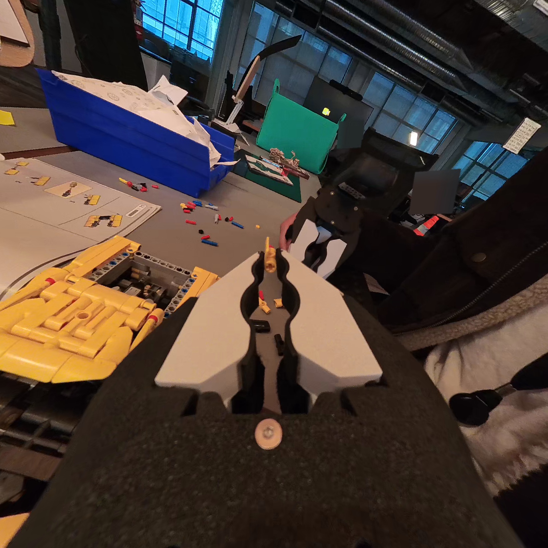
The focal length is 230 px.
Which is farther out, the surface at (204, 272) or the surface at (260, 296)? the surface at (260, 296)
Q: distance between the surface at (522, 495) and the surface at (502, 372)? 108 mm
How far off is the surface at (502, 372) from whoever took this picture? 245 mm
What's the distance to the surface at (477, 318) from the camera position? 275 mm
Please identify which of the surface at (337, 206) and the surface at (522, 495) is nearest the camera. the surface at (522, 495)
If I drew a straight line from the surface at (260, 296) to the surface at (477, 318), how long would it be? 264 mm
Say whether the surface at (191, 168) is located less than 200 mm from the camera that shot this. no
